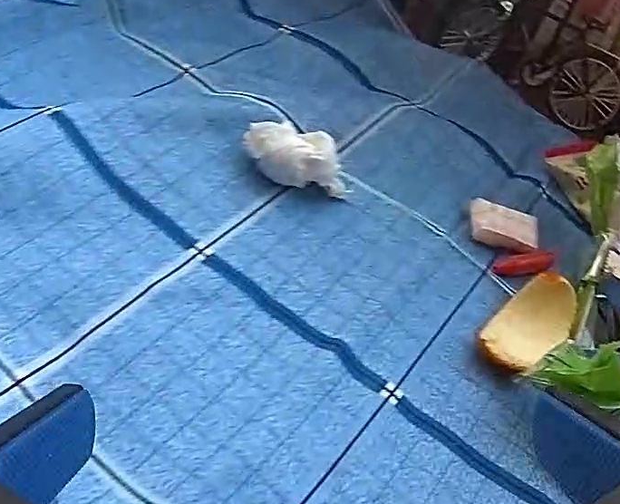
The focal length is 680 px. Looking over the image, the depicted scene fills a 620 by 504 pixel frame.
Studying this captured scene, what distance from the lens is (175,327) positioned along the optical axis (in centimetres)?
27.4

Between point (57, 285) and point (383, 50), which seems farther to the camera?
point (383, 50)

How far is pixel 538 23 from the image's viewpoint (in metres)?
0.505

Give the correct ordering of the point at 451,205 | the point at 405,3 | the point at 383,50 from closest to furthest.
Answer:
the point at 451,205, the point at 383,50, the point at 405,3

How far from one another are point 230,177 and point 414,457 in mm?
168

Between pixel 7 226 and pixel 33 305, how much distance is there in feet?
0.146

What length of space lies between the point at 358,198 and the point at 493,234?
77mm

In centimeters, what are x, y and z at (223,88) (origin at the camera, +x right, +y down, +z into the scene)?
(-5.2, -9.8, 39.5)

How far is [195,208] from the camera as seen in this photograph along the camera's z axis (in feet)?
1.062

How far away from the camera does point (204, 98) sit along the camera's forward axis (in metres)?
0.368

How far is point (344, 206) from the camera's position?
1.166 feet

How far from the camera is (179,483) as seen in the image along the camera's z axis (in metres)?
0.228

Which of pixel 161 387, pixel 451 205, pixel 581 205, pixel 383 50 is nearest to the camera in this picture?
pixel 161 387

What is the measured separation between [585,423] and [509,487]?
0.176 meters

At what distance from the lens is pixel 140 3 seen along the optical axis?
1.357ft

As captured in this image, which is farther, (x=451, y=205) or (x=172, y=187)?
(x=451, y=205)

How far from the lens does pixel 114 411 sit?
242 mm

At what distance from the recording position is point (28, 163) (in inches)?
11.58

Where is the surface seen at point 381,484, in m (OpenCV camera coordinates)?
(0.027, 0.091, 0.252)

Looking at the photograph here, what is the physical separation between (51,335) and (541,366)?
208mm

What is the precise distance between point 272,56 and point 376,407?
0.263m

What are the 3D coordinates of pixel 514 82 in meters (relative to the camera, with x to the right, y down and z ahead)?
(0.168, -0.138, 0.527)

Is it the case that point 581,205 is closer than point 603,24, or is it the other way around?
point 581,205
